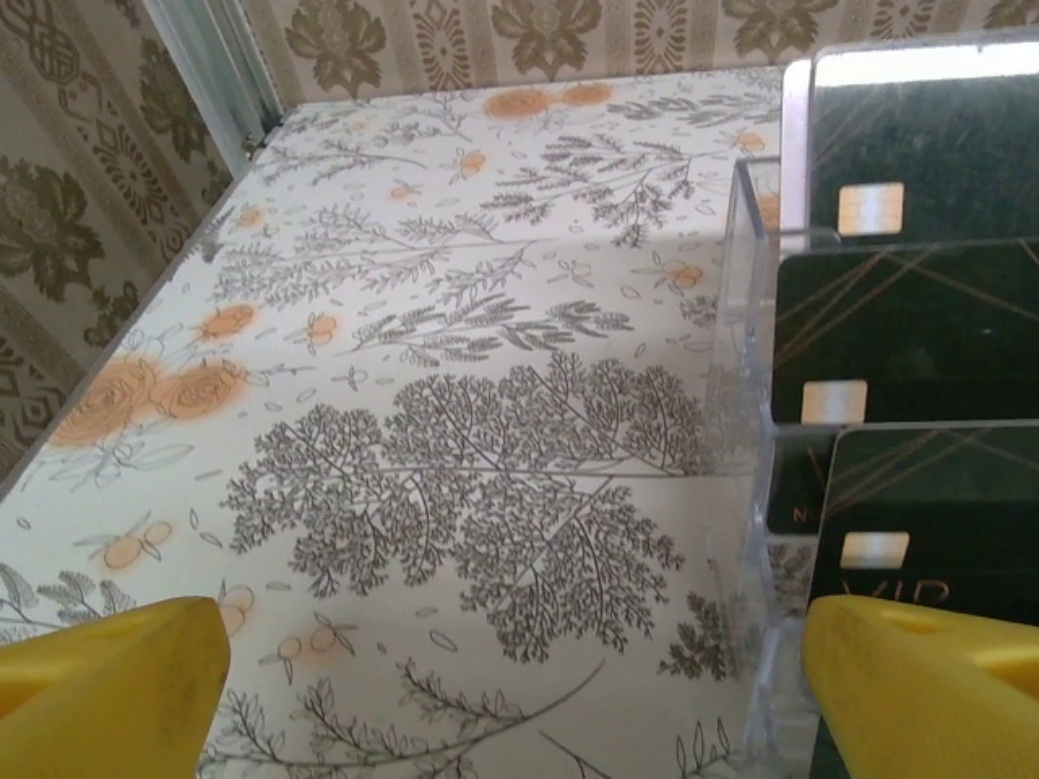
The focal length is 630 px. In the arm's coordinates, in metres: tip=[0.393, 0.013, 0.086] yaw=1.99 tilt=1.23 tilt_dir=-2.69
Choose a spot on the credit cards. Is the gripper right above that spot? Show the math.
Credit cards: pixel (918, 163)
Where the gripper would land: (571, 754)
Offset right in the picture ≈ 0.072 m
Offset up in the picture ≈ 0.065 m
Picture right, in the arm's axes = (cos(yaw), sin(yaw)) = (cos(1.99), sin(1.99)) = (-0.407, 0.913)
Picture up, in the arm's axes = (-sin(yaw), cos(yaw)) = (-0.913, -0.407)
Move = offset right × picture right + offset up × picture up = 0.072 × (-0.407, 0.913) + 0.065 × (-0.913, -0.407) = (-0.089, 0.039) m
New position = tip + move = (0.393, 0.013) + (-0.089, 0.039) = (0.304, 0.052) m
Distance to move = √((-0.089)² + 0.039²) = 0.097 m
Lined up (within 0.02 m)? 0.097 ≥ 0.02, so no
